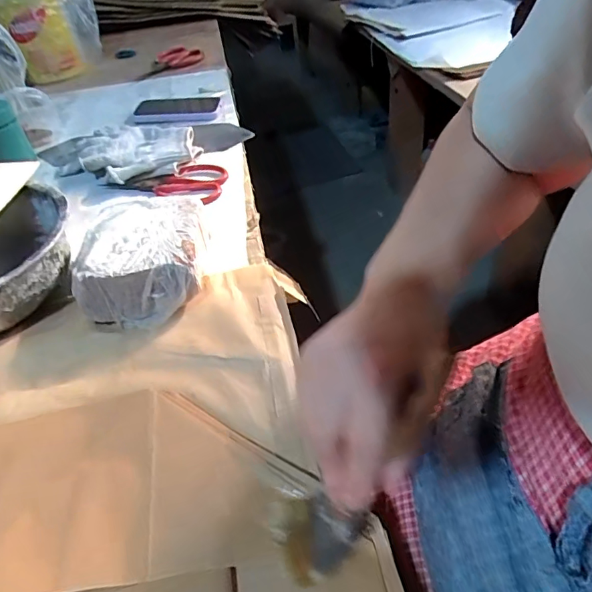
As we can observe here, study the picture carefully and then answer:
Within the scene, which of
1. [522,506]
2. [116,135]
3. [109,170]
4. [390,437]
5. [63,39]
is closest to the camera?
[390,437]

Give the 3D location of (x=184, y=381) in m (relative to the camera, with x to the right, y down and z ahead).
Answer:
(-0.095, 0.073, 0.399)

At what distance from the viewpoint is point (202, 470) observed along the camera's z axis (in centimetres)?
32.1

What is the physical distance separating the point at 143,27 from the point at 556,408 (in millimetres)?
1433

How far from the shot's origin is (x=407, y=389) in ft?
0.726

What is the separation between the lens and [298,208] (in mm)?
1832

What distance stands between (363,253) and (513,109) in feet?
4.691

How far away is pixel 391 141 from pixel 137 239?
1345 millimetres

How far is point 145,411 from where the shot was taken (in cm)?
35.8

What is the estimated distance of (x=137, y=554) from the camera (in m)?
0.277

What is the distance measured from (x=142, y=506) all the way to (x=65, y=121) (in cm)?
79.9

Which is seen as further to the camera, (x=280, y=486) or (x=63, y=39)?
(x=63, y=39)

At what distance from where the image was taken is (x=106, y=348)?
1.436 feet

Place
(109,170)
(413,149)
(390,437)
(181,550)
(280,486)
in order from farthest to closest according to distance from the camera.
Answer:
(413,149), (109,170), (280,486), (181,550), (390,437)

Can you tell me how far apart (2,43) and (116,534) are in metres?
0.822

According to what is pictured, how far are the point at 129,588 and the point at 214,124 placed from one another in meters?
0.718

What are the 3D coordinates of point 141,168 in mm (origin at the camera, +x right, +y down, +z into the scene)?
(-218, -180, 661)

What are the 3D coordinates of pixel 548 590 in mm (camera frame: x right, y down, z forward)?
(123, 144, 228)

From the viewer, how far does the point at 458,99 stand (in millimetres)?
1241

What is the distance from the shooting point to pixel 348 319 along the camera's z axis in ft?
0.890

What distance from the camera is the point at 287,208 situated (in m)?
1.821

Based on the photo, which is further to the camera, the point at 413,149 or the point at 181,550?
the point at 413,149

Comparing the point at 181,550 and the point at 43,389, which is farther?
the point at 43,389
